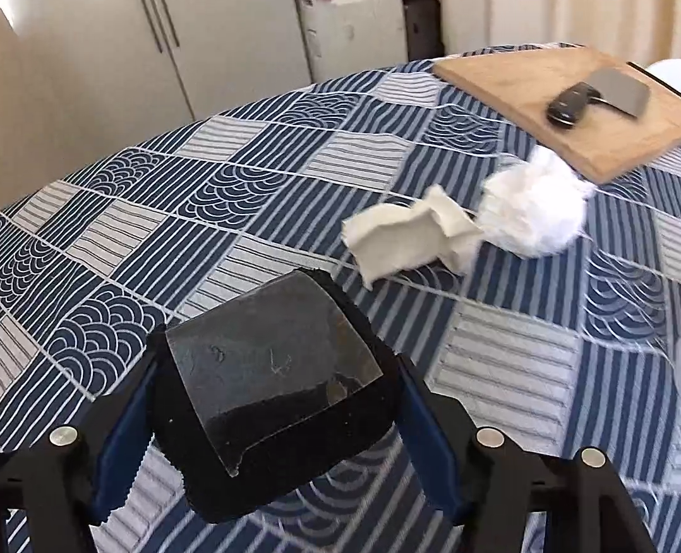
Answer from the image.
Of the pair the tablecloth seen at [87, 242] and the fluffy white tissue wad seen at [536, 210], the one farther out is the tablecloth.
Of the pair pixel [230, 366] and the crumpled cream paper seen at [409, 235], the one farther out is the crumpled cream paper seen at [409, 235].
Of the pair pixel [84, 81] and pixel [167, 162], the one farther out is pixel [84, 81].
